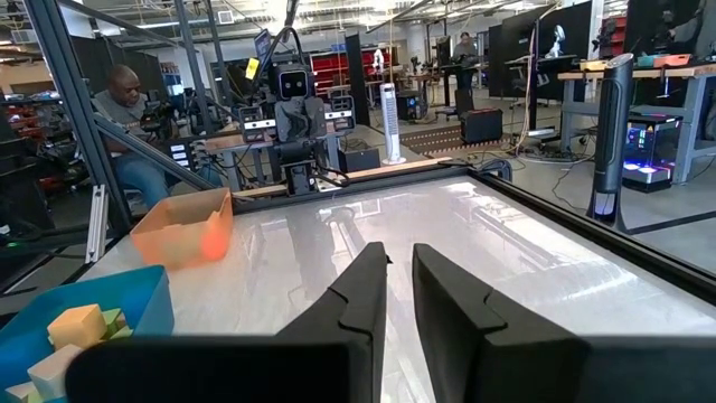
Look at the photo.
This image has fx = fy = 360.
Q: Which one is deeper in the image, pixel (408,228) or pixel (86,318)?
A: Comparing pixel (86,318) with pixel (408,228), the object at greater depth is pixel (408,228).
Q: How far from pixel (589,289) is pixel (437,279)? Round it.
A: The estimated distance from pixel (589,289) to pixel (437,279) is 38 cm.
Q: How far is it from pixel (86,318) over to pixel (408,228)? Round it.
A: The distance from pixel (86,318) to pixel (408,228) is 41 cm.
Q: Estimate the camera's range to pixel (94,243). Round it.
A: The distance from the camera to pixel (94,243) is 63 cm.
Q: Pixel (589,289) — depth? Round it.
A: The distance from the camera to pixel (589,289) is 38 cm.
Q: Estimate the distance between the camera and pixel (437,279). Round it.
A: From where the picture was taken, pixel (437,279) is about 8 cm away.
